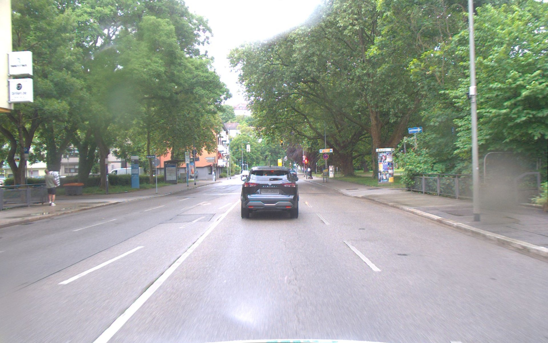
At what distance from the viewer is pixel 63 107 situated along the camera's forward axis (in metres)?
21.6

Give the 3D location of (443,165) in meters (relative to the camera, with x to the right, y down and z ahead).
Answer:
(8.70, -0.16, 24.28)

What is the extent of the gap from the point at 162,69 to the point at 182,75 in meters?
4.07

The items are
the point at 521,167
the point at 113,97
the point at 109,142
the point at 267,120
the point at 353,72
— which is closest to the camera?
the point at 521,167

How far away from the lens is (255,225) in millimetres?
12957

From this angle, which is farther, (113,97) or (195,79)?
(195,79)

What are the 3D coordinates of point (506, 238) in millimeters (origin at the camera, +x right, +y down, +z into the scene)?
(4811, 1400, 9721)

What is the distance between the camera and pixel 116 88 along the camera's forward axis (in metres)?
28.8

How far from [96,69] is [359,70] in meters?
18.8

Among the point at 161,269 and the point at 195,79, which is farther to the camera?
the point at 195,79

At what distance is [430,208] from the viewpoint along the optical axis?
15959mm

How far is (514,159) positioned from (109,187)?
29.1m

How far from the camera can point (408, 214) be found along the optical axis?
15128mm

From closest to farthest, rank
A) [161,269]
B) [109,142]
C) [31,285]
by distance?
[31,285], [161,269], [109,142]

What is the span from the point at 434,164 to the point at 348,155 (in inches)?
1496

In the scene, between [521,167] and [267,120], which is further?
[267,120]

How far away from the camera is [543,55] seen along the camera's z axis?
17811 mm

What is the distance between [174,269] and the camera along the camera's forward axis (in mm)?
6998

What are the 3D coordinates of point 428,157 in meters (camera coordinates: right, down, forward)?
(7.81, -0.55, 24.01)

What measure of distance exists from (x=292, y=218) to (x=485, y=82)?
9.70 meters

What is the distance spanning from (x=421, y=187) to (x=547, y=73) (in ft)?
31.5

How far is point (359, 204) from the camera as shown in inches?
783

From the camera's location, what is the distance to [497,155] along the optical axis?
61.2 ft
